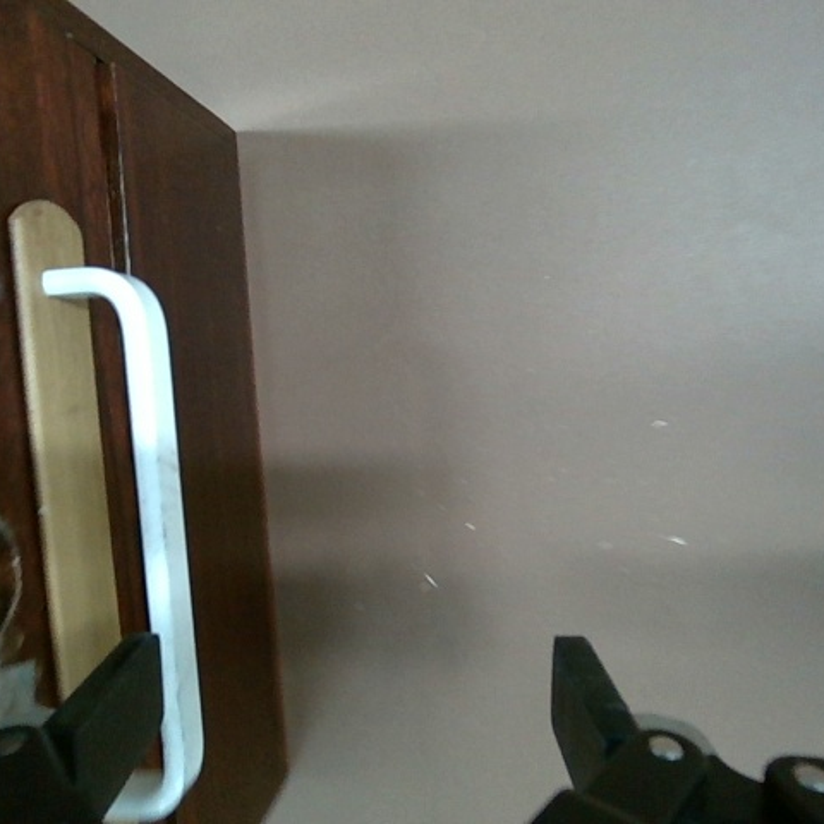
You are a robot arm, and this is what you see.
How far does the hand have to reach forward to get level with the handle? (Unit: inches)
Answer: 1.2 in
What's the left-right and up-down distance between where the gripper is pointing and the handle? (Unit: inches)
Answer: 2.5 in left and 2.1 in down
